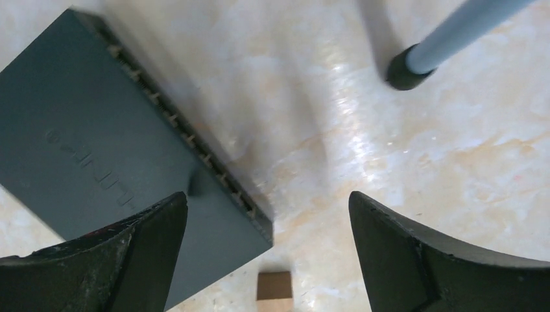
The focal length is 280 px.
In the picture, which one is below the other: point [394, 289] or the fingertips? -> point [394, 289]
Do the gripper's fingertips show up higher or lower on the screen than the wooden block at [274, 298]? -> higher
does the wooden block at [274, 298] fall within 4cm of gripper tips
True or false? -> false
